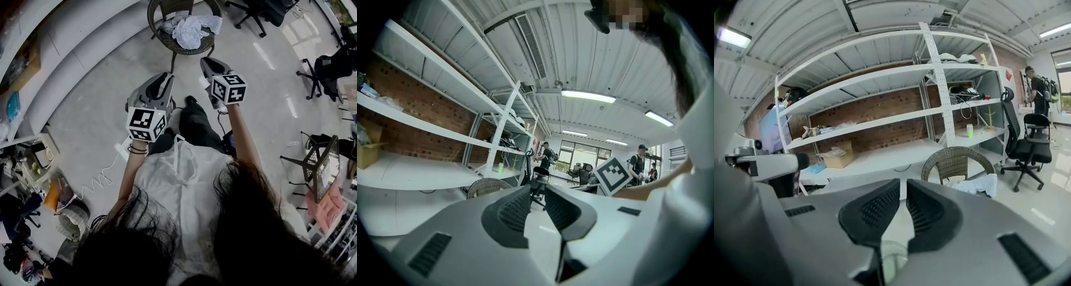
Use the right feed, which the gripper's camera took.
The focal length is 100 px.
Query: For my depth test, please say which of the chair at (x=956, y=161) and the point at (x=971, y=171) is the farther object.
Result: The point at (x=971, y=171)
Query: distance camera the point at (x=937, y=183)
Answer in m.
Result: Approximately 1.047 m
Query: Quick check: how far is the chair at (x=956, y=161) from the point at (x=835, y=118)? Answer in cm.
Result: Approximately 175.0 cm
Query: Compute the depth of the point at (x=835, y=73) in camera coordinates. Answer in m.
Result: Approximately 1.132 m
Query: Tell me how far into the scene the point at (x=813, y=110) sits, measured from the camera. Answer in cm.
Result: Approximately 127.7 cm
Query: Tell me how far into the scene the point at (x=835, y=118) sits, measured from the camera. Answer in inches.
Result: Approximately 57.9 in
